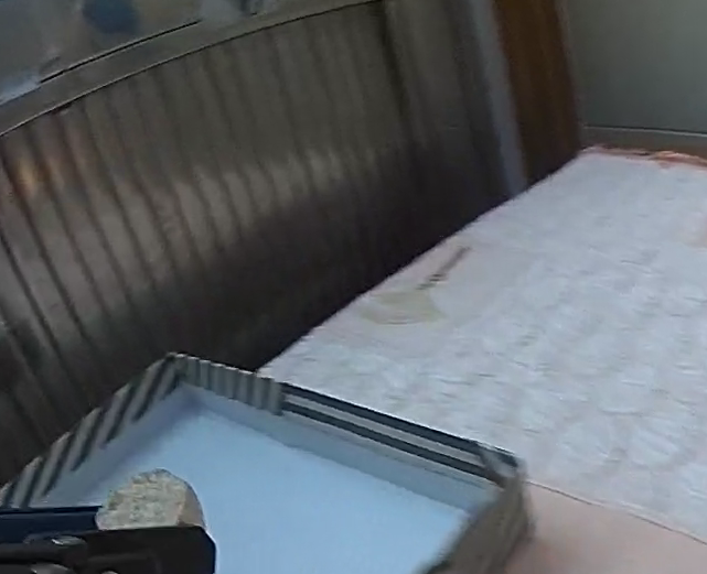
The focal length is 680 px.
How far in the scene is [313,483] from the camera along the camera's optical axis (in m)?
0.29

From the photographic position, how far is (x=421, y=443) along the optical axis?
0.811ft

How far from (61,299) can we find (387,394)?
258 mm

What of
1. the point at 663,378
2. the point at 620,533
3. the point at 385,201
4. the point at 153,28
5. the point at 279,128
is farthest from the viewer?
the point at 385,201

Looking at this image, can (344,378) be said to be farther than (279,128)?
No

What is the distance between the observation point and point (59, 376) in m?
0.46

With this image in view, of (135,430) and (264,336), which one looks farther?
(264,336)

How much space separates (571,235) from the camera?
1.517ft

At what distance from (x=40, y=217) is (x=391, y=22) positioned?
0.37 meters

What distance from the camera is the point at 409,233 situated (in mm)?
696

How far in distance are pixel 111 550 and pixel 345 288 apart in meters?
0.51

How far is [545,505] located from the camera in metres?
0.24

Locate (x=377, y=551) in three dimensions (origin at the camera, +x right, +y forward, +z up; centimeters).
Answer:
(0.8, 23.9, -9.8)

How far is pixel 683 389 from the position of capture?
279 millimetres

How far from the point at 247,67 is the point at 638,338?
1.242ft

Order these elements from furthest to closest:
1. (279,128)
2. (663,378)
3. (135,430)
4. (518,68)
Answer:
1. (518,68)
2. (279,128)
3. (135,430)
4. (663,378)

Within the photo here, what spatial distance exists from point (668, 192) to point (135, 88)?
1.343 feet

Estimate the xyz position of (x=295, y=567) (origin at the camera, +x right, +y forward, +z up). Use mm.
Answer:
(-24, 243, -106)

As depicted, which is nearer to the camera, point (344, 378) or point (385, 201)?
point (344, 378)

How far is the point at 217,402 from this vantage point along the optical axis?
0.35 meters

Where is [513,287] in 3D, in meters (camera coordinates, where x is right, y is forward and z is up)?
(0.096, 0.408, 0.002)

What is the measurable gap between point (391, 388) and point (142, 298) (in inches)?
9.60

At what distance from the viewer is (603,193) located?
52.6 centimetres
